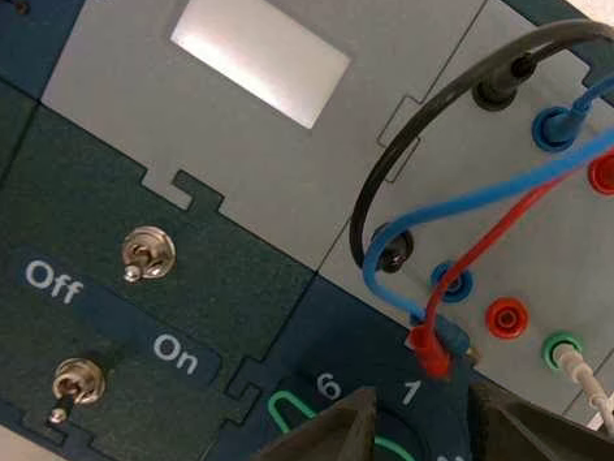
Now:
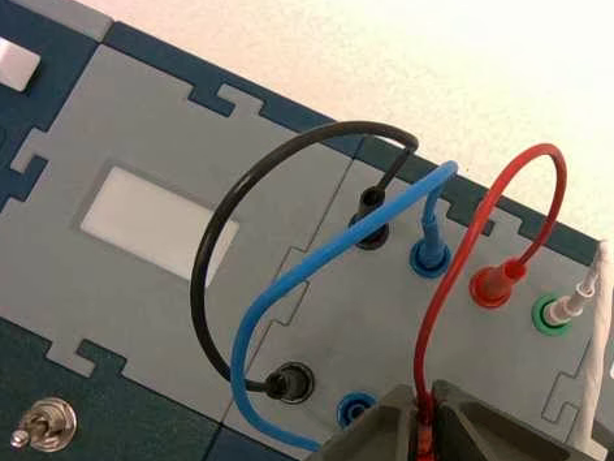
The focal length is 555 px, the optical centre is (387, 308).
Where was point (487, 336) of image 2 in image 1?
[594, 223]
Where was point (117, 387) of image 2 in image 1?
[214, 223]
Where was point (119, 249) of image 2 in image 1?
[216, 72]
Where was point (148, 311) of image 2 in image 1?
[247, 148]
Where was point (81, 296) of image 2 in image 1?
[176, 122]
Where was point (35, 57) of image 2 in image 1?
out of view
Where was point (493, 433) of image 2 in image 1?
on the gripper
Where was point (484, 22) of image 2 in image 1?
out of view
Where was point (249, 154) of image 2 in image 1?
out of view
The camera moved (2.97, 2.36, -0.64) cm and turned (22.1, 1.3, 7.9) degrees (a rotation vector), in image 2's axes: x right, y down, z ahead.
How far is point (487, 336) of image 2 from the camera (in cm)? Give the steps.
Same point in image 1: (594, 223)
Lens distortion: small
Corrected for the turn = (594, 223) rotated by (-22.1, -1.3, -7.9) degrees = (582, 412)
Disparity in x = 582 - 487 = 95 px
Pixels from centre = 582 - 387 = 195 px
Depth = (focal length · move right - pixels from centre · move ahead) / disparity = (555 · 2.97 - 195 · (-0.64)) / 95 = (1648.35 - (-124.8)) / 95 = 1773.15 / 95 = 18.7 cm
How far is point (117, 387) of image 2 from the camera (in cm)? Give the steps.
Same point in image 1: (214, 223)
Lens distortion: small
Corrected for the turn = (214, 223) rotated by (-22.1, -1.3, -7.9) degrees = (200, 466)
Disparity in x = 200 - 117 = 83 px
Pixels from centre = 200 - 387 = -187 px
Depth = (focal length · move right - pixels from centre · move ahead) / disparity = (555 · 2.97 - (-187) · (-0.64)) / 83 = (1648.35 - 119.68) / 83 = 1528.67 / 83 = 18.4 cm
